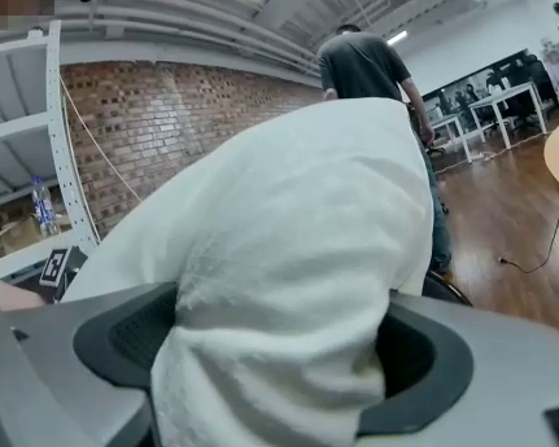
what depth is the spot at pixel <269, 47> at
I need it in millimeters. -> 1838
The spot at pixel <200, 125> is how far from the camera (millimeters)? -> 1446
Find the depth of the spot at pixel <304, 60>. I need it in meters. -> 2.468
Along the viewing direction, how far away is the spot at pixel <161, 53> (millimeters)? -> 1194
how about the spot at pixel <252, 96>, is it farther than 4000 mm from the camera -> No
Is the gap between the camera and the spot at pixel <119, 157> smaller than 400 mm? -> No
